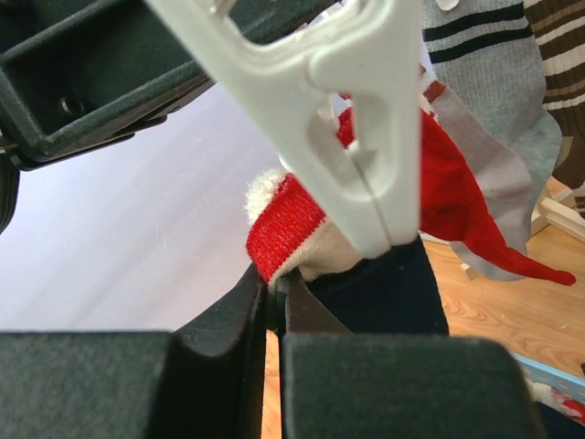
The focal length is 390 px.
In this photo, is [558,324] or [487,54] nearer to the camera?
[487,54]

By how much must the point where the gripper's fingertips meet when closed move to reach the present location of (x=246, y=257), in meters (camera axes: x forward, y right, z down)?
(0.593, -0.081, 0.053)

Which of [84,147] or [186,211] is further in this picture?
[186,211]

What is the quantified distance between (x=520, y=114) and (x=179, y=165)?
0.503 metres

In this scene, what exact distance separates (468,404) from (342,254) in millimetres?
101

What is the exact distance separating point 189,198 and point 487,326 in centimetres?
48.3

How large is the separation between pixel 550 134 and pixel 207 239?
534 mm

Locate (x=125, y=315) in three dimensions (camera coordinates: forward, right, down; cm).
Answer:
(64.1, -27.2, 15.6)

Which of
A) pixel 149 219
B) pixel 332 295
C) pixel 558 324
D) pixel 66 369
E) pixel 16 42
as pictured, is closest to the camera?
pixel 66 369

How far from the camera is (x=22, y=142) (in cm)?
10.0

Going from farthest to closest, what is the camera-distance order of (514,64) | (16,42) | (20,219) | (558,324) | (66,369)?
(20,219) → (558,324) → (514,64) → (16,42) → (66,369)

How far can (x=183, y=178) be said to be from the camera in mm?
654

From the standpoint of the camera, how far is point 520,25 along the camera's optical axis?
253 mm

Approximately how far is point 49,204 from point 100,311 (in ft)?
0.600

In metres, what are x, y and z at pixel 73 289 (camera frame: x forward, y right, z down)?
(0.593, -0.332, 0.106)

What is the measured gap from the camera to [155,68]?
99mm

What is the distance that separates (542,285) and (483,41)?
0.345 m

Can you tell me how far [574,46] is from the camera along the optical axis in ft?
0.923

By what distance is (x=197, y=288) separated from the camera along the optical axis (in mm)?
700

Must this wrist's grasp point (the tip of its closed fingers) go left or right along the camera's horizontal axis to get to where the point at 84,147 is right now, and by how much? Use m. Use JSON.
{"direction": "left", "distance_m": 0.052}

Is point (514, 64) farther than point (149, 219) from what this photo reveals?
No

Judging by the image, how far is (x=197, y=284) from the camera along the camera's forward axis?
2.292ft

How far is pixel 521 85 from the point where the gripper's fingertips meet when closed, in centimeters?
23.8

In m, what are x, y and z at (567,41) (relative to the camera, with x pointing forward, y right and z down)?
(0.281, 0.199, -0.129)

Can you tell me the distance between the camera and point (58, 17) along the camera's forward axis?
101mm

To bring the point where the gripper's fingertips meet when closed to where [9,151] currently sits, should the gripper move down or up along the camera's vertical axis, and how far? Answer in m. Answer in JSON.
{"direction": "up", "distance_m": 0.036}

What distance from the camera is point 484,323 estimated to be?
0.491m
